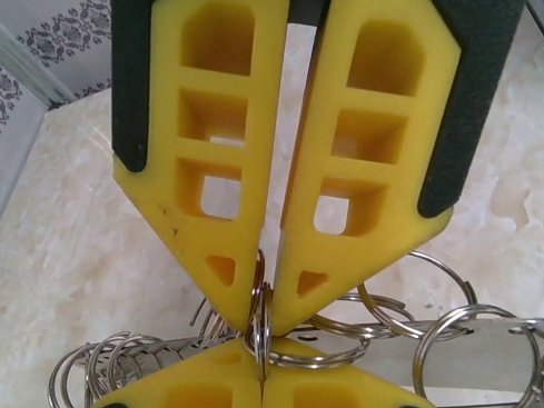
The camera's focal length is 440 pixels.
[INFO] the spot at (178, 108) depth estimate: 6.8 centimeters
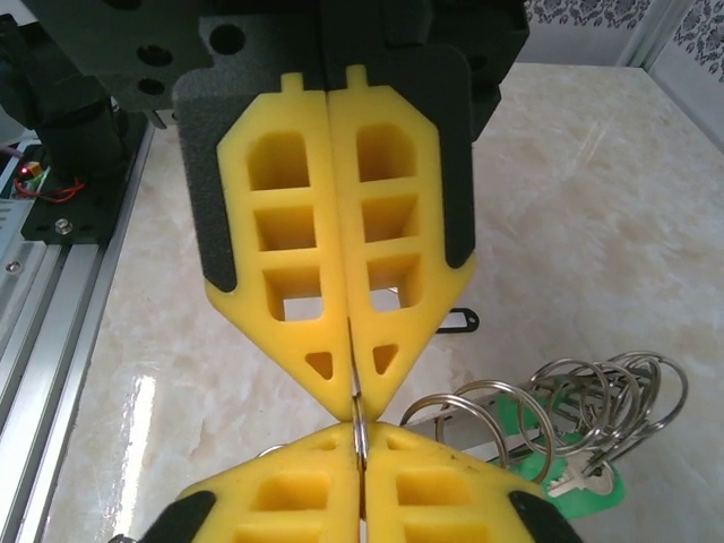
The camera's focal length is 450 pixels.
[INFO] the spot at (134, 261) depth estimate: 37.7 centimeters
